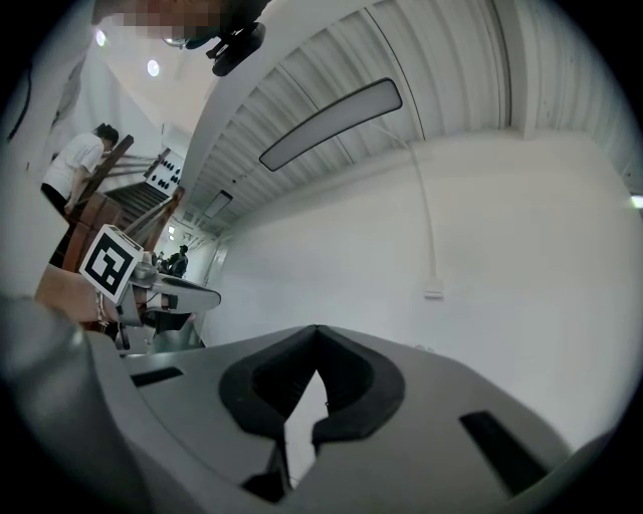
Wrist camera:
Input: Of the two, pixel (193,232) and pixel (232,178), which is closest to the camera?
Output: pixel (232,178)
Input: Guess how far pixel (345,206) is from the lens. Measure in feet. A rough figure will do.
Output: 4 feet
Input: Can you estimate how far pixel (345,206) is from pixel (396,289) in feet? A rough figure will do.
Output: 3 feet
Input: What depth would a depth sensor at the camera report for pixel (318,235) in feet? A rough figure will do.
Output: 4 feet
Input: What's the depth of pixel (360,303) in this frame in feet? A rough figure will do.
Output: 3 feet
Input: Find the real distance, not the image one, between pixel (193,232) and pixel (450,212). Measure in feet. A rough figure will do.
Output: 19 feet
